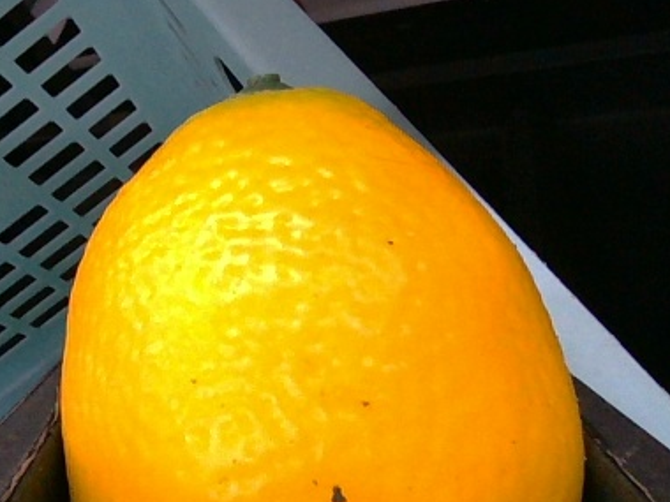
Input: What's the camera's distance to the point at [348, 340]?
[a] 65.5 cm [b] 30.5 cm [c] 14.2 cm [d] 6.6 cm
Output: d
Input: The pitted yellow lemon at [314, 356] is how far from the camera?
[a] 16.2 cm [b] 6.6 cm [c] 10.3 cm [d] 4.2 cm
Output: b
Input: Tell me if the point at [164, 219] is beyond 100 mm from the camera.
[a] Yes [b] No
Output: b
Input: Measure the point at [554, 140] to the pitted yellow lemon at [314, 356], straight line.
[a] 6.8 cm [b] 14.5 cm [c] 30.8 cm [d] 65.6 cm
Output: d
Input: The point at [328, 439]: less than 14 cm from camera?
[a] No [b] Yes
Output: b
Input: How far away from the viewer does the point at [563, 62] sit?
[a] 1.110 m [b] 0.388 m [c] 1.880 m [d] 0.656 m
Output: d
